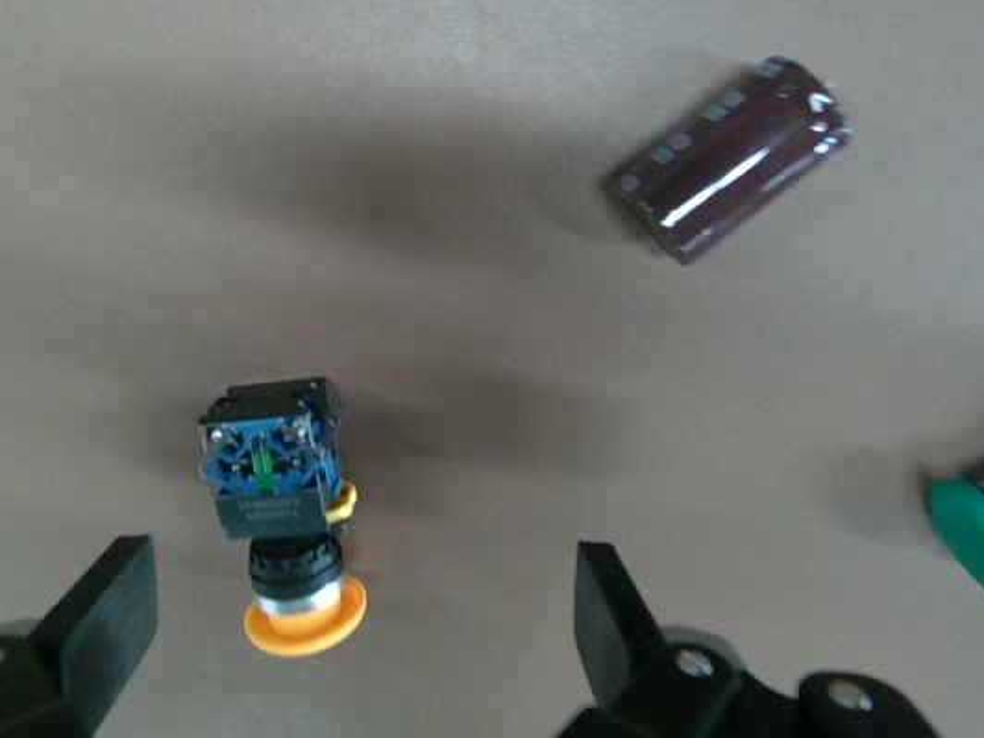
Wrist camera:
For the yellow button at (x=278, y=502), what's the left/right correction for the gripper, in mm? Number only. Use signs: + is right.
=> -30
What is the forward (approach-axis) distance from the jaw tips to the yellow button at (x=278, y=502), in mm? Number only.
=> 43
